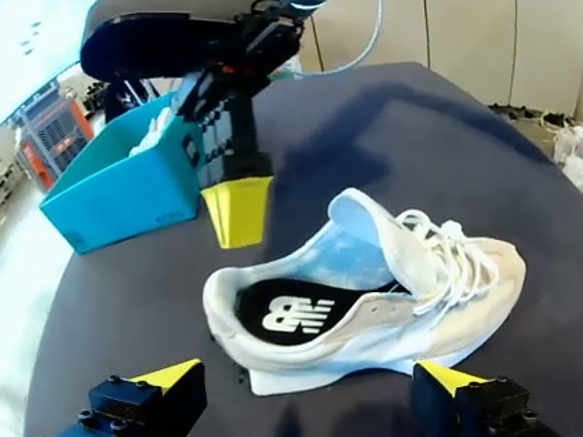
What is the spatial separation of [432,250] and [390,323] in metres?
0.064

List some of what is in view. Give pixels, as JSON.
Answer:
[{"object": "shoe", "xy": [385, 291]}]

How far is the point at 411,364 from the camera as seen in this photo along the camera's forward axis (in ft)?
0.663

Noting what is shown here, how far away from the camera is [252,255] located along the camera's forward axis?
364 millimetres

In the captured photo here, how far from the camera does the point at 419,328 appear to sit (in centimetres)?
18.5

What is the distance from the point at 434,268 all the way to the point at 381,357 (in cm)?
7.8

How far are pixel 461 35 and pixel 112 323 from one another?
250.6 cm

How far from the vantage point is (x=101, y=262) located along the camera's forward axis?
17.44 inches

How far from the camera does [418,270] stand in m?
0.154

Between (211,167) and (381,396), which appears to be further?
(381,396)

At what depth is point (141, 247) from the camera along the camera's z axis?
1.442ft

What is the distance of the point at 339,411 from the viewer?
207mm

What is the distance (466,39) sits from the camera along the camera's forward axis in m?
1.613

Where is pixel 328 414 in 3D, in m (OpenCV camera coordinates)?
(0.030, 0.166, 0.207)

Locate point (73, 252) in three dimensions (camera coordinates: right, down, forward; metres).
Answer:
(-0.472, 0.056, 0.499)

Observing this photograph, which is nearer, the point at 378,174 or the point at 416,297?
the point at 416,297

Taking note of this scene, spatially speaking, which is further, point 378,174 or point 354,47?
point 354,47

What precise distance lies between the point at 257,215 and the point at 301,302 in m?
0.105
